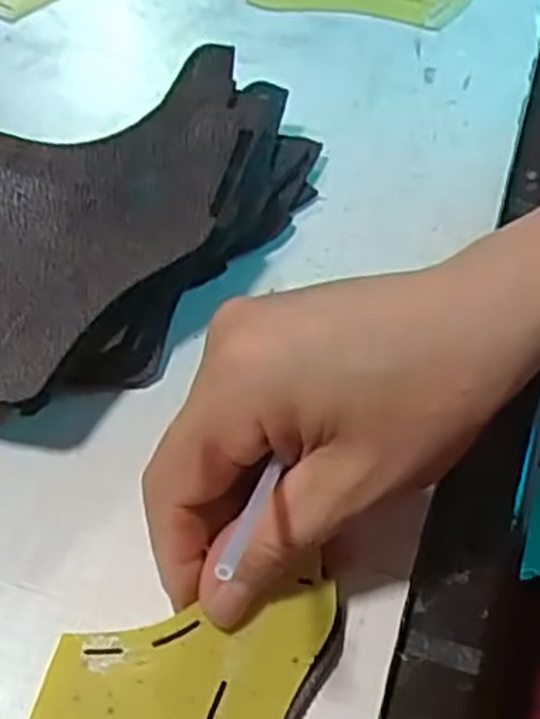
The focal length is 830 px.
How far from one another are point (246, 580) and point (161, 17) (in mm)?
304

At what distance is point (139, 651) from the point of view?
0.772 ft

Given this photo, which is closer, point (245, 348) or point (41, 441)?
point (245, 348)

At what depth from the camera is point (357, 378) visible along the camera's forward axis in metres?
0.22

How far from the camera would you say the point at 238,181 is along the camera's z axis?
12.48 inches

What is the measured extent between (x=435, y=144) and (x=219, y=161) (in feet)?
0.39

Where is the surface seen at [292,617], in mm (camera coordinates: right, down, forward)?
(7, 78, 245)

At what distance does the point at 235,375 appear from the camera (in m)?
0.22

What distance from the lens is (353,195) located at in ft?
1.20

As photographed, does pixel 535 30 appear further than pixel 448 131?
Yes

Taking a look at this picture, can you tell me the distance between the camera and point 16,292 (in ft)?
0.91

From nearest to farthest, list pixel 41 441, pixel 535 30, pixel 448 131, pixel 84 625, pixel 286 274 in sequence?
1. pixel 84 625
2. pixel 41 441
3. pixel 286 274
4. pixel 448 131
5. pixel 535 30

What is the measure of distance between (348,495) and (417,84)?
0.25 m

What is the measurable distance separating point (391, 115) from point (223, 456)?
0.767 feet

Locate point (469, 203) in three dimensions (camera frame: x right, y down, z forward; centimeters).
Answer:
(8.3, -6.4, 36.4)

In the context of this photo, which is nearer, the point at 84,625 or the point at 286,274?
the point at 84,625

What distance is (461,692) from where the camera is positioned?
10.04 inches

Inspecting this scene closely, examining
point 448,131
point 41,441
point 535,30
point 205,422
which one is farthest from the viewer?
point 535,30

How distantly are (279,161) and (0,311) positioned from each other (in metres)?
0.14

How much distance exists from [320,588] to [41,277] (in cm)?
13.8

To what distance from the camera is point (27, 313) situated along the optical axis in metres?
0.28

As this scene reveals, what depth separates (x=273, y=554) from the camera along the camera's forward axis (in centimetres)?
22.9

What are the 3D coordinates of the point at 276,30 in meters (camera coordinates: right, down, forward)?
(0.002, -0.160, 0.428)
